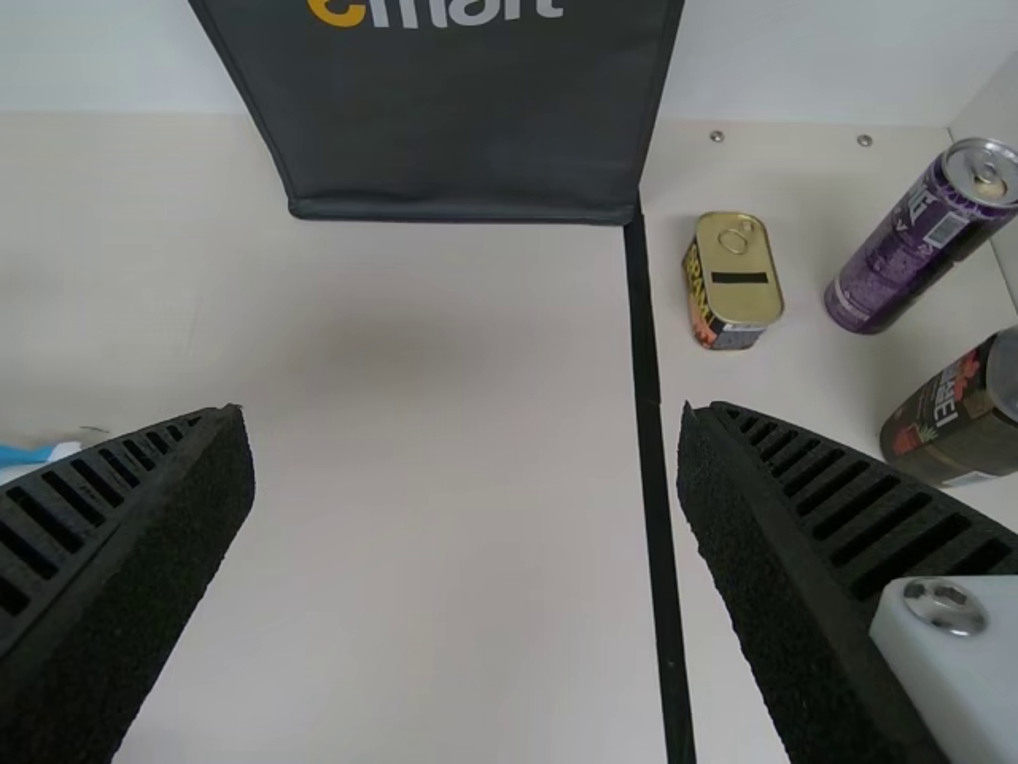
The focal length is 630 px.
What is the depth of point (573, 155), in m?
0.480
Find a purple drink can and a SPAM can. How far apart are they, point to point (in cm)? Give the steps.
Purple drink can: at (963, 199), depth ~ 36.9 cm
SPAM can: at (737, 301), depth ~ 45.5 cm
Difference in the image plane ~ 11.7 cm
Depth difference = 45.5 - 36.9 = 8.6 cm
Total distance = sqrt(difference in the image plane**2 + depth difference**2) = sqrt(11.7**2 + 8.6**2) = 14.5 cm
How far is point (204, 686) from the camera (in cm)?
38.6
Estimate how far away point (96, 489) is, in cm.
8.5
